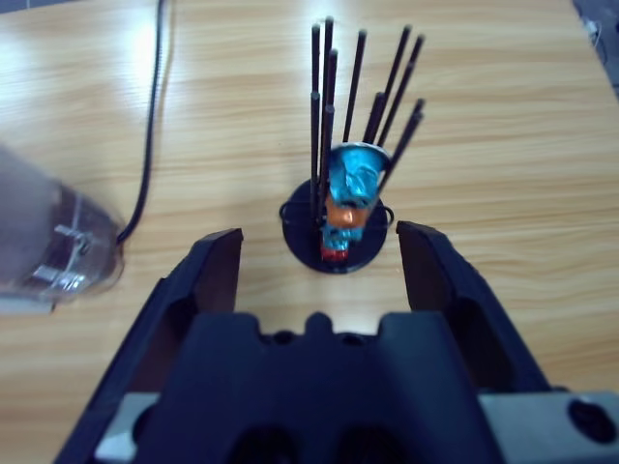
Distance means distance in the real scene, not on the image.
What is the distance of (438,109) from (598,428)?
37.4 centimetres

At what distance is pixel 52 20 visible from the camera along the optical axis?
374mm

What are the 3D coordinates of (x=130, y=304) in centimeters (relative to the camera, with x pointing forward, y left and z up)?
(28.0, 18.3, -5.9)

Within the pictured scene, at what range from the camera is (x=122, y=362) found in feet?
0.197

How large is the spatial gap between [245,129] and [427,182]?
21.8 centimetres

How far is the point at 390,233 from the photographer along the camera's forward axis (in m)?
0.307

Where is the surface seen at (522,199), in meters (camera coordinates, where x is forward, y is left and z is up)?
(0.319, -0.229, 0.051)

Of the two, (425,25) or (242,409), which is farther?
(425,25)

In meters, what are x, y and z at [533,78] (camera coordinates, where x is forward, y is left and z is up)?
(0.362, -0.278, 0.214)

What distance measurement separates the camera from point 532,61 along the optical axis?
0.369m

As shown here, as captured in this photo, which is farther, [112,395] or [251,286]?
[251,286]

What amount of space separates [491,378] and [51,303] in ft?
1.168

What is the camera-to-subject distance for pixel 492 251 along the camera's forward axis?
304 mm

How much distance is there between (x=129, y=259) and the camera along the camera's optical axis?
0.954ft

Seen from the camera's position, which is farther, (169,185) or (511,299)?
(169,185)

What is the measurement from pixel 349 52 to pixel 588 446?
1.401ft

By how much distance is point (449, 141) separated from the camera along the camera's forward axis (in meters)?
0.336

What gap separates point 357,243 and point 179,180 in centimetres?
20.6

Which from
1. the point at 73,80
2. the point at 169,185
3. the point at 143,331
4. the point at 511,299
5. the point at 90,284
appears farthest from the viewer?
the point at 73,80

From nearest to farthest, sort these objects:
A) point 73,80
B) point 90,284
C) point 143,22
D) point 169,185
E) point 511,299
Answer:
1. point 90,284
2. point 511,299
3. point 169,185
4. point 73,80
5. point 143,22

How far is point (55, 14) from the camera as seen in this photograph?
0.377 m

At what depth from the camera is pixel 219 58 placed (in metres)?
0.359

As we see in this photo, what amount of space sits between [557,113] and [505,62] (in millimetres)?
94
